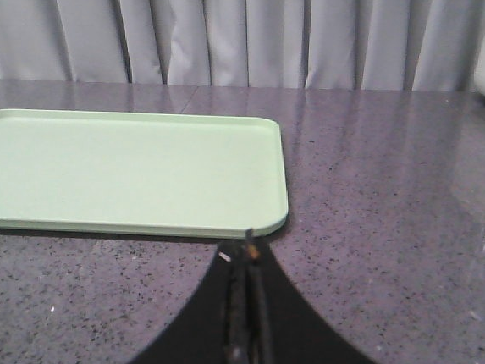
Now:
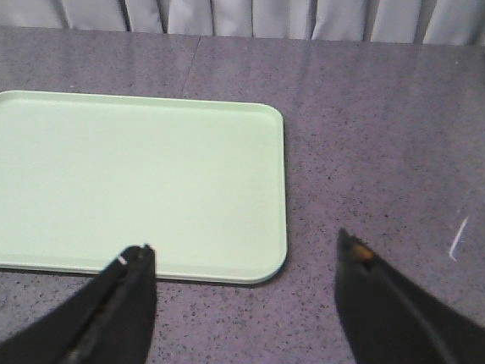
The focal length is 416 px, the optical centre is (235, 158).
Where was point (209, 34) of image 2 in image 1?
[207, 84]
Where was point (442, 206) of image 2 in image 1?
[454, 188]
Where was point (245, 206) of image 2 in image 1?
[242, 185]
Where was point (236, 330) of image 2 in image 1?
hidden
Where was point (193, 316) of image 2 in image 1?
[182, 267]
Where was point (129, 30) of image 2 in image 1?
[131, 82]
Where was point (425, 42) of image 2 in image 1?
[414, 89]
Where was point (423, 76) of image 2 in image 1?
[416, 109]
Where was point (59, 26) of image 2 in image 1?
[64, 79]
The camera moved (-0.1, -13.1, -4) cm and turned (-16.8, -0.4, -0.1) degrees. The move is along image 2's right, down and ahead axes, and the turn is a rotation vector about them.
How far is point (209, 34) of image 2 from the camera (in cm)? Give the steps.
Same point in image 1: (207, 84)
Lens distortion: small
Corrected for the turn = (207, 84) rotated by (16.8, 0.4, 0.1) degrees = (207, -53)
Disparity in y = -53 - 34 = -87 px
Pixels from centre = -53 - 158 = -211 px
Depth = (focal length * move down - pixels from centre * move ahead) / disparity = (416 * (-13.1) - (-211) * (-4)) / (-87) = (-5449.6 - 844) / (-87) = -6293.6 / (-87) = 72.3 cm
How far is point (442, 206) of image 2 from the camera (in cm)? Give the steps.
Same point in image 1: (454, 188)
Lens distortion: small
Corrected for the turn = (454, 188) rotated by (16.8, 0.4, 0.1) degrees = (463, 65)
Disparity in y = 65 - 206 = -141 px
Pixels from centre = 65 - 158 = -93 px
Depth = (focal length * move down - pixels from centre * move ahead) / disparity = (416 * (-13.1) - (-93) * (-4)) / (-141) = (-5449.6 - 372) / (-141) = -5821.6 / (-141) = 41.3 cm
